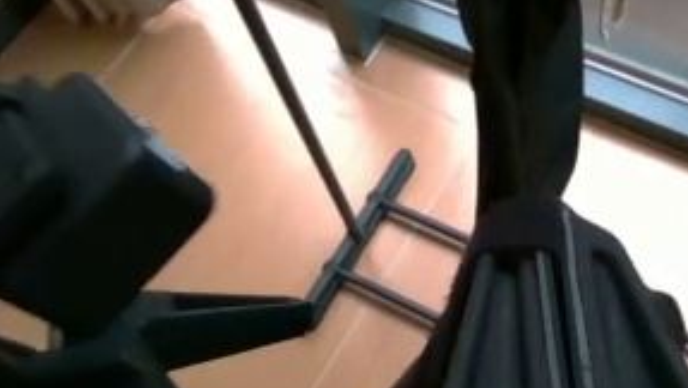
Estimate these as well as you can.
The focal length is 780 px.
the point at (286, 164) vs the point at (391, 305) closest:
the point at (391, 305)
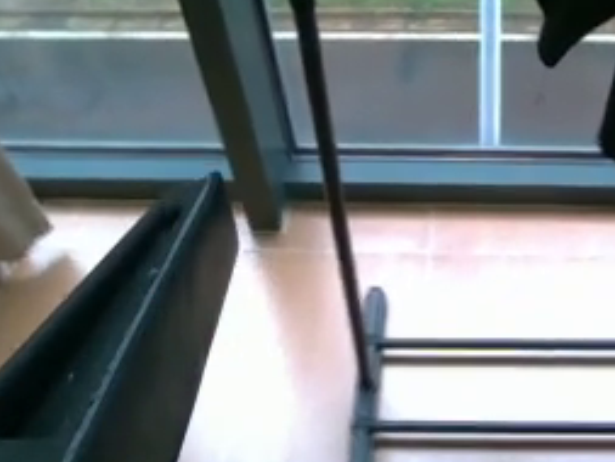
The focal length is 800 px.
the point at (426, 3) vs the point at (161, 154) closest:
the point at (426, 3)
